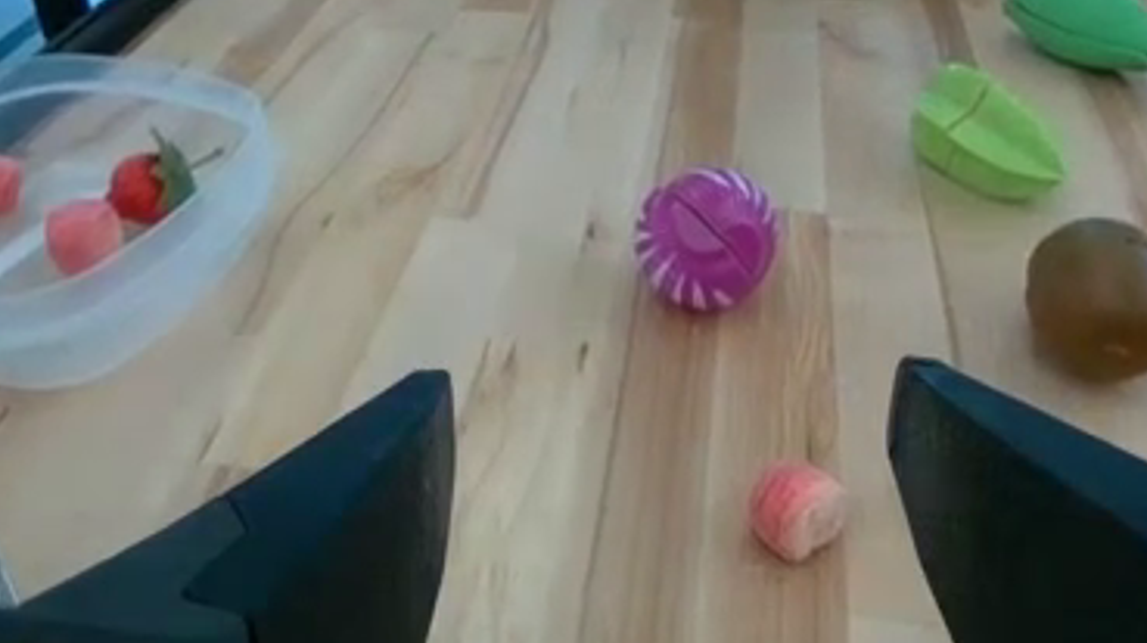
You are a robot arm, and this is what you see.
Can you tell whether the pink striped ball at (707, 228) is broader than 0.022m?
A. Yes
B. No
A.
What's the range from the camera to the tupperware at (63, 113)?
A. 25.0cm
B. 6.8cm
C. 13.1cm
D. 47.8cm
D.
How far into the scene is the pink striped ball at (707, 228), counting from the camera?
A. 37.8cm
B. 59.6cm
A.
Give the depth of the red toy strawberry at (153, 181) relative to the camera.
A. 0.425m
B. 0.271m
A.
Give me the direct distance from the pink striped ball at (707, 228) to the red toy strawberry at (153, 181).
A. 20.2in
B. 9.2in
B.
